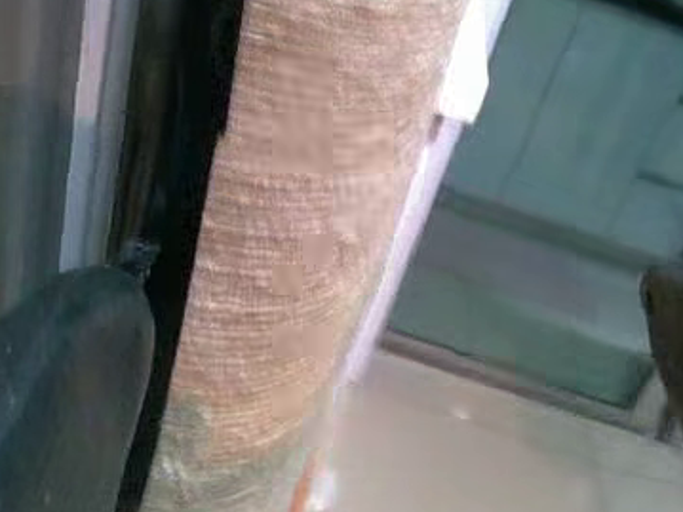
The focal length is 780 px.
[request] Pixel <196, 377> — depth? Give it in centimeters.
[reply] The camera is 11.0cm from pixel <196, 377>.
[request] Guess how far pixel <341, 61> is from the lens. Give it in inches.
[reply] About 3.3in.
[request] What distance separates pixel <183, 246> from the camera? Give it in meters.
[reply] Looks like 0.101m.
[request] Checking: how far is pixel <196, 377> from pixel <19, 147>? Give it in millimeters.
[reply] ~40mm
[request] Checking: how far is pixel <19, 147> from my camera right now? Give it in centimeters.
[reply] Somewhere near 10.2cm.
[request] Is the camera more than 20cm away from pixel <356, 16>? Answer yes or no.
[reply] No.
